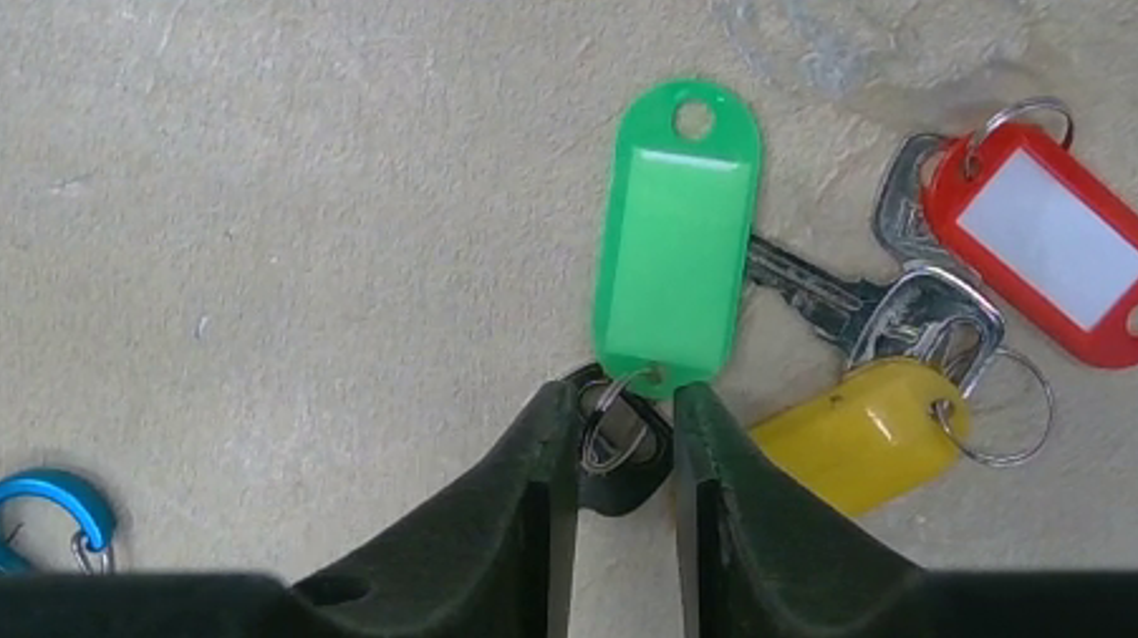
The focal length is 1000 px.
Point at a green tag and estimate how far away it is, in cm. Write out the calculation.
Position in the image: (685, 172)
Edge pixels: (656, 398), (697, 82)
Size in the image = sqrt((697 - 656)**2 + (398 - 82)**2) = 319 px
Real size ~ 4.9 cm
Depth = focal length * real size / size in the image = 1000 * 4.9 / 319 = 15.4 cm
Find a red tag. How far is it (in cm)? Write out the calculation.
Position in the image: (1010, 208)
Edge pixels: (1010, 301), (1109, 190)
Size in the image = sqrt((1109 - 1010)**2 + (301 - 190)**2) = 149 px
Real size ~ 2.2 cm
Depth = focal length * real size / size in the image = 1000 * 2.2 / 149 = 14.8 cm
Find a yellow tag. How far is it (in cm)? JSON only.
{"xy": [859, 442], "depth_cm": 15.5}
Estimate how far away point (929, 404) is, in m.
0.154
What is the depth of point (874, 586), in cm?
7.5
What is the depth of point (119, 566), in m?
0.168
